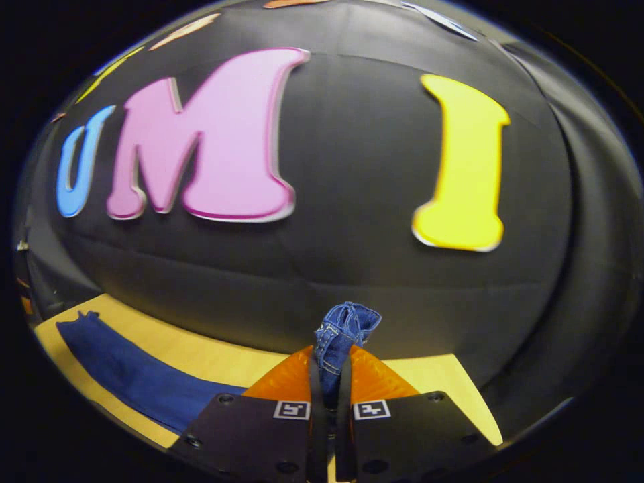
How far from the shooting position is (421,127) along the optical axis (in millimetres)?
242

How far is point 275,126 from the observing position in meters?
0.255

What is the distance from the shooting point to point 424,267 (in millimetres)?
324

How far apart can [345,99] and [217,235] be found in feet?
0.965

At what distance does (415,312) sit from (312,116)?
1.330 feet

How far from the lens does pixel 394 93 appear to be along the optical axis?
0.749 feet

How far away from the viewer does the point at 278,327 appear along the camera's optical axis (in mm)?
371

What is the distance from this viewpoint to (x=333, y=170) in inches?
10.96

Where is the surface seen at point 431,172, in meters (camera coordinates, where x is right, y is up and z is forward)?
(0.154, 0.113, 0.266)

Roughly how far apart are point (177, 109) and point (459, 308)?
65.8cm

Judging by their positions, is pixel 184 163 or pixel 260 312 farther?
pixel 260 312

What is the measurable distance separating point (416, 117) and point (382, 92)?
63 mm

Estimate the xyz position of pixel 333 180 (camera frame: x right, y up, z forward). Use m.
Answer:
(0.016, 0.094, 0.284)

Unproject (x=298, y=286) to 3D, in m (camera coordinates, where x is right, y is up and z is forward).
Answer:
(-0.038, -0.083, 0.341)

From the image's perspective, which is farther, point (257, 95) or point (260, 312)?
point (260, 312)

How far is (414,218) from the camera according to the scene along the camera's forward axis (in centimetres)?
29.3

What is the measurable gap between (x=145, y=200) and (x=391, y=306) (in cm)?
48.5

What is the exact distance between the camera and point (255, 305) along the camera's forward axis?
354 millimetres

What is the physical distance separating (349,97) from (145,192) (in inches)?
14.51

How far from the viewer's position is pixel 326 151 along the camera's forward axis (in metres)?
0.270
